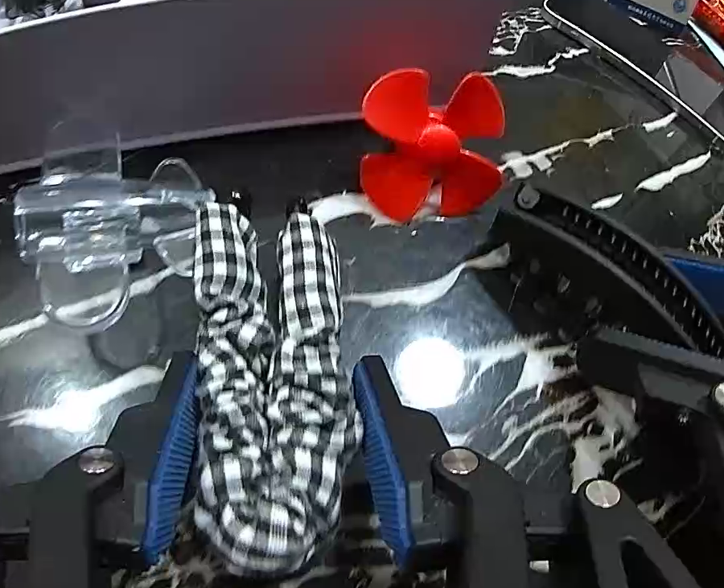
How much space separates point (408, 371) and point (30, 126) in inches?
5.68

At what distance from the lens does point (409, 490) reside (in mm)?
78

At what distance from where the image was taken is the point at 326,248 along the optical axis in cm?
13.0

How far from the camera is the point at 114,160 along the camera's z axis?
131 mm

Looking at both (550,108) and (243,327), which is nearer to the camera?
(243,327)

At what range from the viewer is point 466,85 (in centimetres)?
13.9

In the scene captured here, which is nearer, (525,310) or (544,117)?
(525,310)

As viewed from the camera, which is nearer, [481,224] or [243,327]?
[243,327]

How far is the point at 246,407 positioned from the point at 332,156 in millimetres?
99

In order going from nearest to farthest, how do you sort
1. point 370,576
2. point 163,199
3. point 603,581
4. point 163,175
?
point 603,581 < point 370,576 < point 163,199 < point 163,175

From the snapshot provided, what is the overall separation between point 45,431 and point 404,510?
98 mm

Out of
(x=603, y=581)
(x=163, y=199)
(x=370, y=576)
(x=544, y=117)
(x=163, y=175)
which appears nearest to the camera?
(x=603, y=581)

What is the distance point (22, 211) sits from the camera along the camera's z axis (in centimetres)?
10.8

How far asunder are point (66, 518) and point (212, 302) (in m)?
0.066

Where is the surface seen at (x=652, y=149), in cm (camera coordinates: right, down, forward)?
(14.7, -6.5, 20.8)

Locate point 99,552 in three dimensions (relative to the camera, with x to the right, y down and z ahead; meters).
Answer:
(-0.037, 0.041, 0.060)

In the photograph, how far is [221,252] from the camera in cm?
12.1

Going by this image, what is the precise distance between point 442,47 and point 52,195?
0.137 m

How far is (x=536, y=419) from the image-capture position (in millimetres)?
138

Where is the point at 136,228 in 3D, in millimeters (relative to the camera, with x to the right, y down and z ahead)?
(-62, -18, 124)

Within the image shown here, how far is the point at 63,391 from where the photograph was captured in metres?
0.116

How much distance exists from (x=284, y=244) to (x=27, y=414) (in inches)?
3.41

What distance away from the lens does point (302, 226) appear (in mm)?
130
